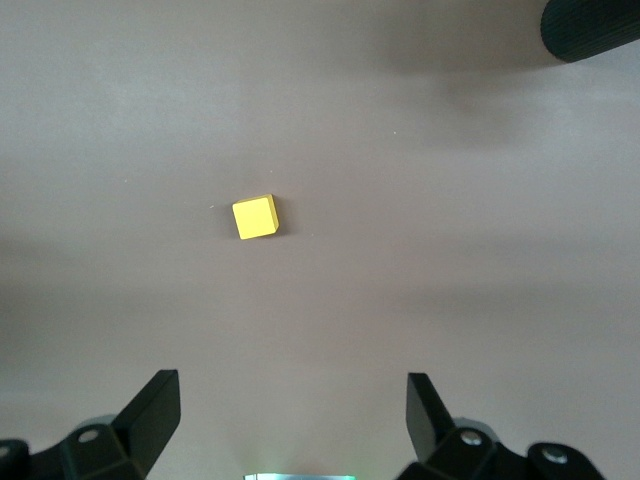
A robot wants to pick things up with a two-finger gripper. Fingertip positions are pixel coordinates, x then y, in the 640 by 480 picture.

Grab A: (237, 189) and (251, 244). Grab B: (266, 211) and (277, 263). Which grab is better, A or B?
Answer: A

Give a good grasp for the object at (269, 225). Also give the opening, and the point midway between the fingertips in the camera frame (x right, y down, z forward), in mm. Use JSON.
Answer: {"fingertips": [[228, 212], [287, 217]], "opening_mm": 85, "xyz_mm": [-92, -38, 555]}

